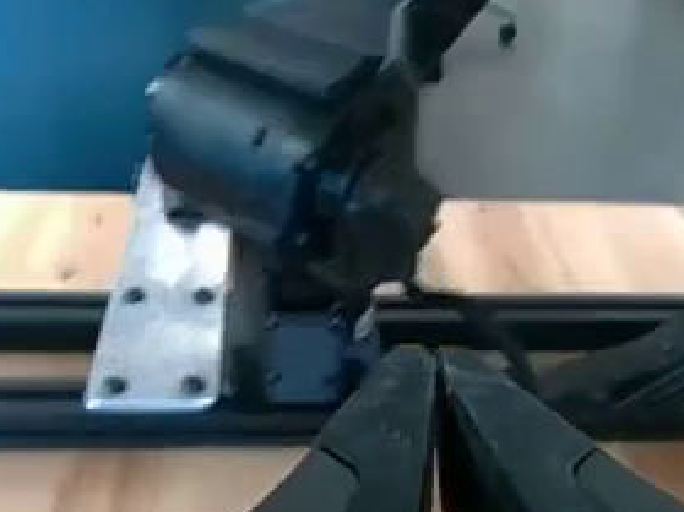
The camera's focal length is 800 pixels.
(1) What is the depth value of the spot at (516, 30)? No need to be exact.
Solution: 305 cm
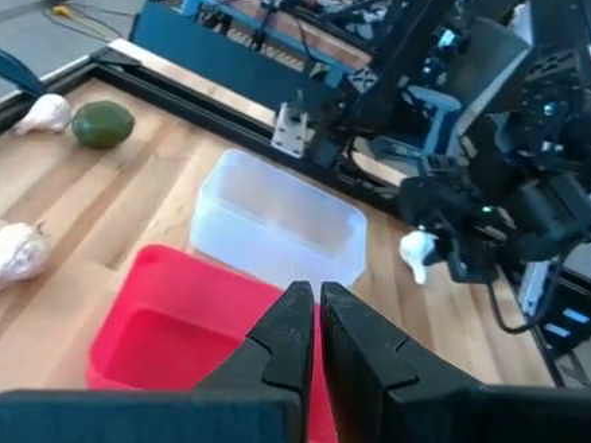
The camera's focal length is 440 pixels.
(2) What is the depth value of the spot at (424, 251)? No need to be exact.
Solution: 59 cm
